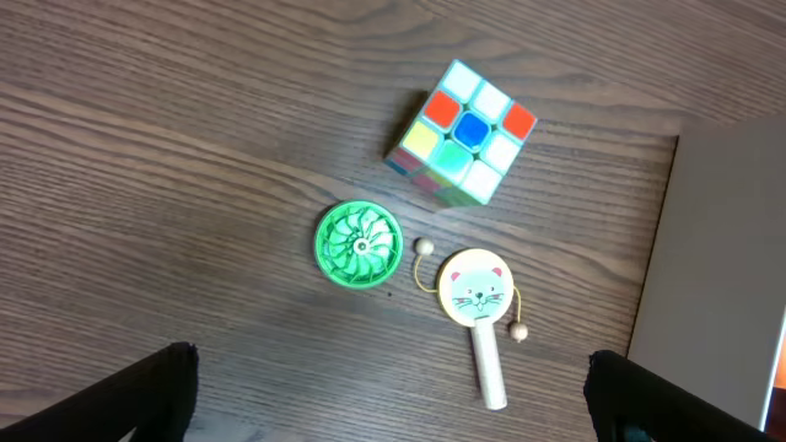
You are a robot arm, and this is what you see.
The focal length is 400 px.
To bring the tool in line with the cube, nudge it right.
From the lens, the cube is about 20.5cm away.
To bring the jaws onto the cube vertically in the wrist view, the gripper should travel 1.4cm up.
